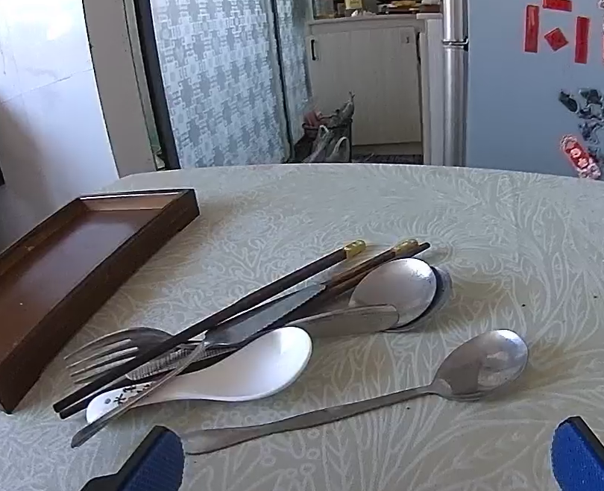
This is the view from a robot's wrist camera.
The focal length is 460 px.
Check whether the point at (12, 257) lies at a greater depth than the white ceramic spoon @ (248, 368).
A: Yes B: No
A

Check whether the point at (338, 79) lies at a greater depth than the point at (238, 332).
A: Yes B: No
A

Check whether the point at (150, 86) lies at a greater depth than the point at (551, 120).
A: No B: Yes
B

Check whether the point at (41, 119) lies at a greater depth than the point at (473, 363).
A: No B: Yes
B

